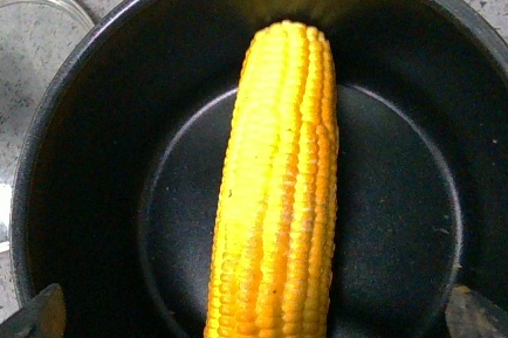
Query: Do you need to move left to be aligned with the corn?
Result: no
Query: Is 80 millimeters more than the distance from the fingertips to the pot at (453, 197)?
Result: no
Query: remaining gripper advance to the corn? Use millimetres.
Result: 66
